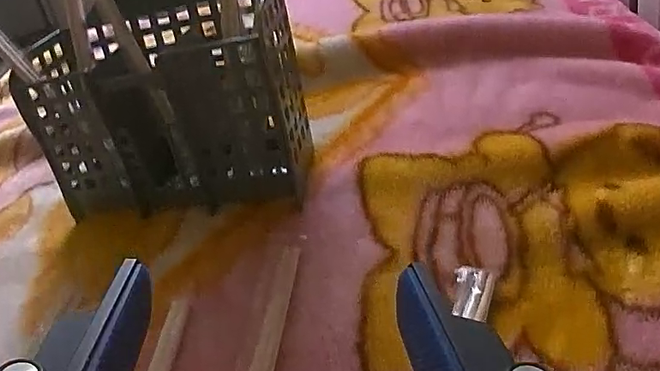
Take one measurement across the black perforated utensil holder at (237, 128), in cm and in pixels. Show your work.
Actual span ≈ 13.4 cm
Edge pixels: (142, 17), (180, 206)
Span in pixels = sqrt((180 - 142)^2 + (206 - 17)^2) = 193 px
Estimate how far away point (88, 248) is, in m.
0.331
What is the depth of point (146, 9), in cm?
34.7
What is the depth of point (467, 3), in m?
0.522
